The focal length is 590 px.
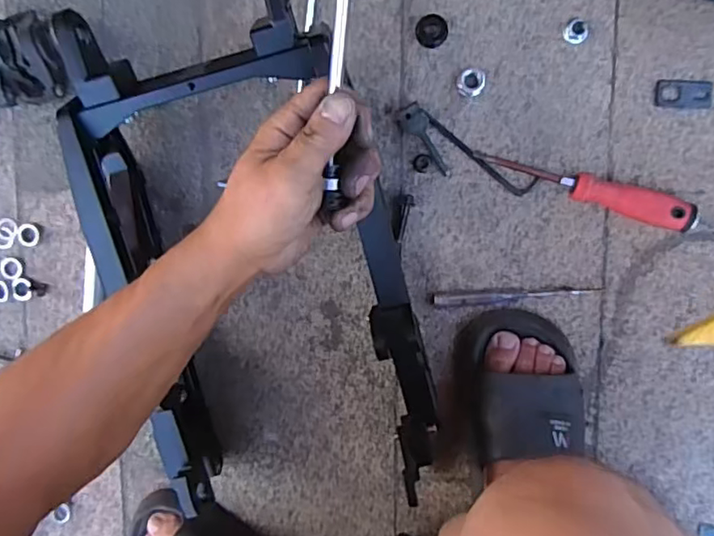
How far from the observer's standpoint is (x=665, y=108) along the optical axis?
1.828ft

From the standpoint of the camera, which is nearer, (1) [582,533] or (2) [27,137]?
(1) [582,533]

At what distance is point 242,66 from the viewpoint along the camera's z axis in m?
0.485

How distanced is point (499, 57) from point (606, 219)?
0.188 metres

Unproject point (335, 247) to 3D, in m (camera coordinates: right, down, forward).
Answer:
(-0.022, -0.021, 0.596)

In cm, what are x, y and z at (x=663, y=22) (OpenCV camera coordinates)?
(28.7, -22.9, 55.0)

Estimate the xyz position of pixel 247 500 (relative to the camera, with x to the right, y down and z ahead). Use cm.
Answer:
(-11.7, 24.9, 62.8)

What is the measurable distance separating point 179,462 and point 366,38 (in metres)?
0.443

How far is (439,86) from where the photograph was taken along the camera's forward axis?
0.572m

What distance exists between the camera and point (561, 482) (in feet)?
0.801

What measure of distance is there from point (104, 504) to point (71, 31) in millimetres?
481

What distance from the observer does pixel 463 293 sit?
587 mm

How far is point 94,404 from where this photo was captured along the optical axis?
1.054ft

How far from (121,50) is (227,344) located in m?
0.316

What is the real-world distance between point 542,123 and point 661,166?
12.0 centimetres

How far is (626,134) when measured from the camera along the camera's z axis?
1.848ft

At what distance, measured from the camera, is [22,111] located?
60.2 cm

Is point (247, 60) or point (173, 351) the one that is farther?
point (247, 60)

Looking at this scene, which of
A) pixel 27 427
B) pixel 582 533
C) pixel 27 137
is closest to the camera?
pixel 582 533

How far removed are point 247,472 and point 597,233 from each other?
43.5 cm

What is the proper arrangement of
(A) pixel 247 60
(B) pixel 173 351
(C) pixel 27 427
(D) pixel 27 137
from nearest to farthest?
(C) pixel 27 427 < (B) pixel 173 351 < (A) pixel 247 60 < (D) pixel 27 137

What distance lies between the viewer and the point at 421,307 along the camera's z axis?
23.46 inches
